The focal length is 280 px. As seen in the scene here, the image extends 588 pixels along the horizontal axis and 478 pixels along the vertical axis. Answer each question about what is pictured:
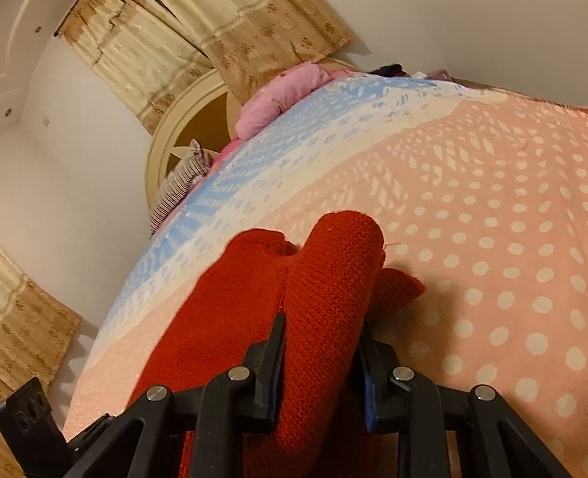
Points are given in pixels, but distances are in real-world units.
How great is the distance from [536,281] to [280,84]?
1396 millimetres

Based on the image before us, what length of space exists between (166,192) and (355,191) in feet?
5.72

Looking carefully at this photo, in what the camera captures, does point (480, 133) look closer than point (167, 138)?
Yes

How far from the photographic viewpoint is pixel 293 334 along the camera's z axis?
8.8 cm

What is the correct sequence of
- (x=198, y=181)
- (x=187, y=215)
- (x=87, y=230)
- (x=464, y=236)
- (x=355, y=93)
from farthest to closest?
(x=87, y=230)
(x=198, y=181)
(x=187, y=215)
(x=355, y=93)
(x=464, y=236)

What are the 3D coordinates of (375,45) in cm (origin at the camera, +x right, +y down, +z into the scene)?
(50.6, -129.2, 143.7)

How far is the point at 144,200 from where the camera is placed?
2090mm

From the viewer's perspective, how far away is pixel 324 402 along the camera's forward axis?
7.3 centimetres

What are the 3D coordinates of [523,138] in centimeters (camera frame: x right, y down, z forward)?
(20.0, -9.3, 17.0)

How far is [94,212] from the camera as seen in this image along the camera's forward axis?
2.15 m

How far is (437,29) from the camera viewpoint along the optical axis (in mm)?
1184

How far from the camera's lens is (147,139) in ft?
5.95

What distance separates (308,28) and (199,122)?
95.6 centimetres

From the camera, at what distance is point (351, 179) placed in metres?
0.30

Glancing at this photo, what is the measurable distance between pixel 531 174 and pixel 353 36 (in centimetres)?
181.9

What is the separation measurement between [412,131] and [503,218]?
0.661 feet

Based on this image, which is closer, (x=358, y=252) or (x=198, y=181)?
(x=358, y=252)

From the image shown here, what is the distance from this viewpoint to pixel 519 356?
81 mm

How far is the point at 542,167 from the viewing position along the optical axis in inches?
5.34

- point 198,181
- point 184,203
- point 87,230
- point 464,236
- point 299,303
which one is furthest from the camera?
point 87,230

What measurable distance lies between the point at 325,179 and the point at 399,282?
9.88 inches

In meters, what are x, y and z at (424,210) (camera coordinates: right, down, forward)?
(0.097, -0.022, 0.191)

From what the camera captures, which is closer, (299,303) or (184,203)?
(299,303)
